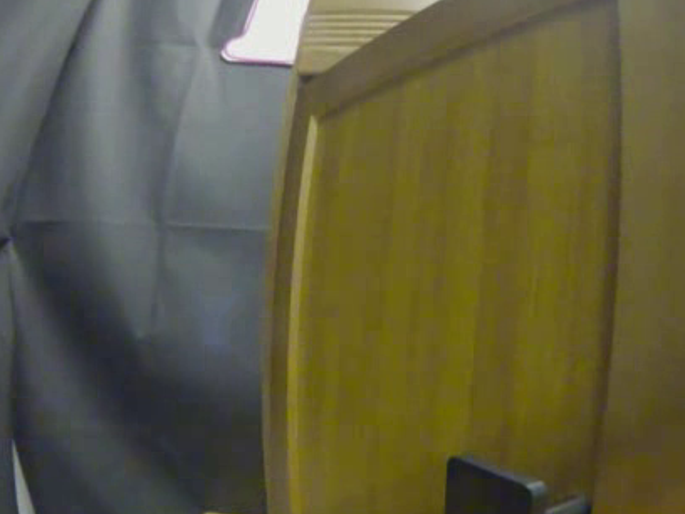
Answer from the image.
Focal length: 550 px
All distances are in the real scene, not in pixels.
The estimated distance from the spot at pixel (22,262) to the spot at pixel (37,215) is 11 cm.
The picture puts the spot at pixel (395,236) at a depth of 26 cm.
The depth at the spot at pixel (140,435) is 93 cm.
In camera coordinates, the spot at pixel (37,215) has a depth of 98 cm.
